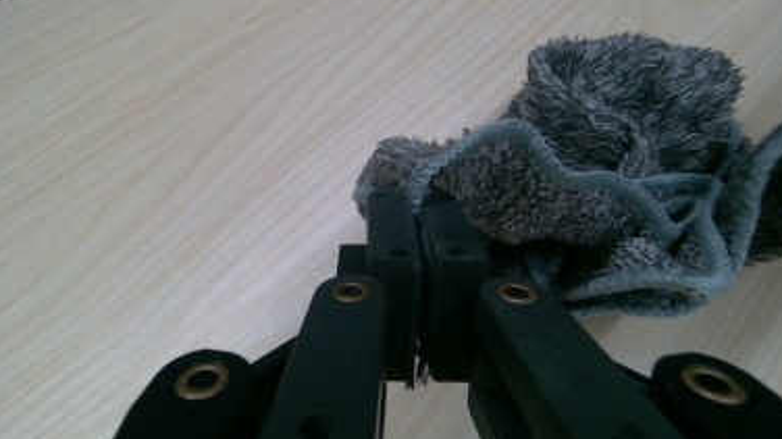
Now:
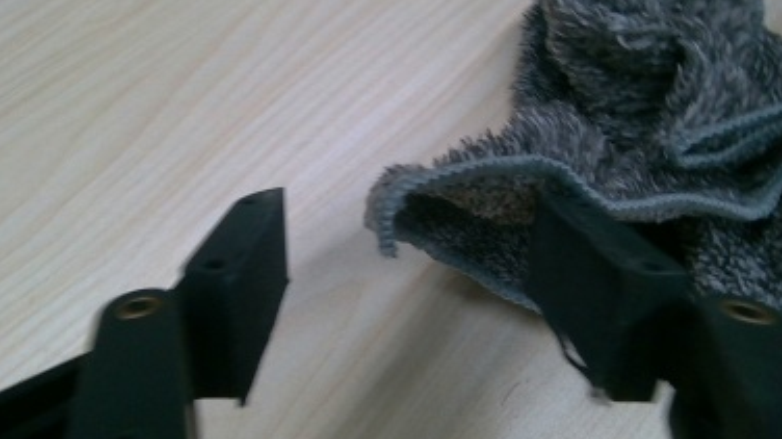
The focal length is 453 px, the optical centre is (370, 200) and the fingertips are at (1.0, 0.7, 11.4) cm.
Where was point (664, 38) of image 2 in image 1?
[623, 128]
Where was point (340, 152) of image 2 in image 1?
[342, 222]
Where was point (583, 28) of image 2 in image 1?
[558, 99]
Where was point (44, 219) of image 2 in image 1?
[73, 283]
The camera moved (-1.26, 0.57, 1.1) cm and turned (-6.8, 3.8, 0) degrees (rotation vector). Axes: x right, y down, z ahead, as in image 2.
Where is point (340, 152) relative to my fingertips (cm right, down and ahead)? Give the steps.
Same point in image 1: (342, 222)
Lens distortion: small
Without the rotation = (342, 222) rotated by (6.8, -3.8, 0) degrees = (312, 168)
Disparity in x = 312 - 340 = -28 px
Pixels from centre = 312 - 370 = -58 px
Depth = (focal length × move right - pixels from centre × move ahead) / disparity = (453 × (-1.26) - (-58) × 1.1) / (-28) = (-570.78 - (-63.8)) / (-28) = -506.98 / (-28) = 18.1 cm
Right of the camera = (x - centre x) × depth / focal length = (340 - 370) × 18.1 / 453 = -1.2 cm
Down from the camera = (y - centre y) × depth / focal length = (152 - 200) × 18.1 / 453 = -1.9 cm
From the fingertips = (right, down, depth) - fingertips = (-1.2, -1.9, 18.1) - (1.0, 0.7, 11.4) = (-2.2, -2.6, 6.7) cm
Between the fingers? no
